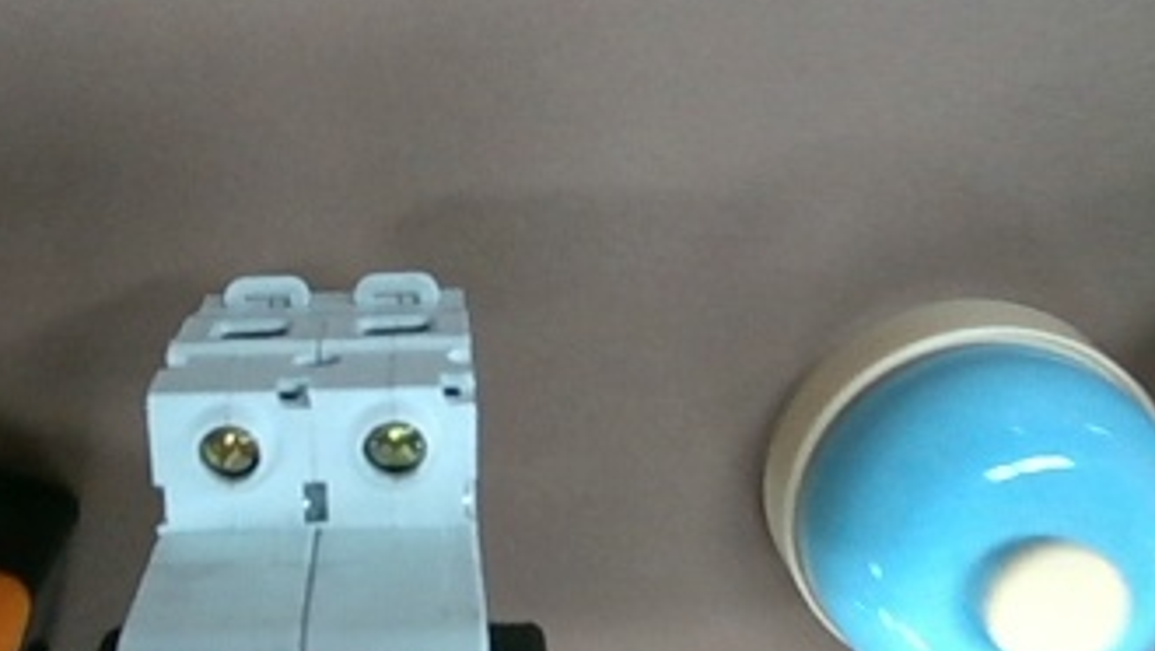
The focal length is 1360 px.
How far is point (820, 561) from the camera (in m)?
0.208
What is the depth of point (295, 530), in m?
0.149
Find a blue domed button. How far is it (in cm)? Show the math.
Location: (981, 498)
Edges: (852, 644), (1121, 374)
Span in pixels = √((1121 - 852)² + (644 - 374)²) = 381 px
True span ≈ 5.8 cm
Distance = focal length · true span / span in pixels = 1360 · 5.8 / 381 = 20.7 cm
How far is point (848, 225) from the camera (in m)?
0.219
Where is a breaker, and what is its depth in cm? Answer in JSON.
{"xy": [306, 635], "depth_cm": 13.4}
